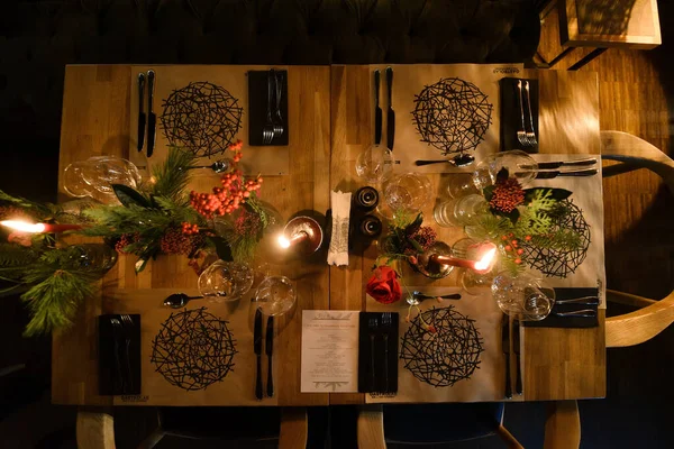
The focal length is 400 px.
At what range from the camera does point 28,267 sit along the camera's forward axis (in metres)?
1.24

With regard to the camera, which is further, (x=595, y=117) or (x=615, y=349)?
(x=615, y=349)

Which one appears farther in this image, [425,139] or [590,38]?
[590,38]

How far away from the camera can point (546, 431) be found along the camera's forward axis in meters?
1.62

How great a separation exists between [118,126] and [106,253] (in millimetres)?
471

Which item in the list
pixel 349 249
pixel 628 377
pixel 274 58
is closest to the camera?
pixel 349 249

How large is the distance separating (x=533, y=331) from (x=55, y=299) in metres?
1.64

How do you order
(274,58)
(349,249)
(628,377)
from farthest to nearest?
(628,377)
(274,58)
(349,249)

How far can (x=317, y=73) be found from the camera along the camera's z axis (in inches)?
59.1

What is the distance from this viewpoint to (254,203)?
4.11 feet

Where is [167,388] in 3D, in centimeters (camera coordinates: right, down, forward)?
(-61, 60, 145)

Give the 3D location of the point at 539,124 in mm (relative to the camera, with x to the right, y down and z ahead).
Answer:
(777, -385, 1533)

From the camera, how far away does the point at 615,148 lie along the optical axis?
5.17ft

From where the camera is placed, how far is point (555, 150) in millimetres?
1526

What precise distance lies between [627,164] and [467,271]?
3.72 ft

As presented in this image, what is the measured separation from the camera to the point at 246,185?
3.60 feet

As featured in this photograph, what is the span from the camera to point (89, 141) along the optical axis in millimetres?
1478

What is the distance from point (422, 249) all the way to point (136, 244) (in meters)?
0.86

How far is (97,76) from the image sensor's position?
1.49 metres

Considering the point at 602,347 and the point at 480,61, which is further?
the point at 480,61

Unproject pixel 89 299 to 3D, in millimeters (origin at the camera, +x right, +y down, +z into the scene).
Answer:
(-899, 271, 1453)

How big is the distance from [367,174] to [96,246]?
0.99 meters

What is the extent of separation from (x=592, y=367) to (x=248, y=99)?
1637 mm
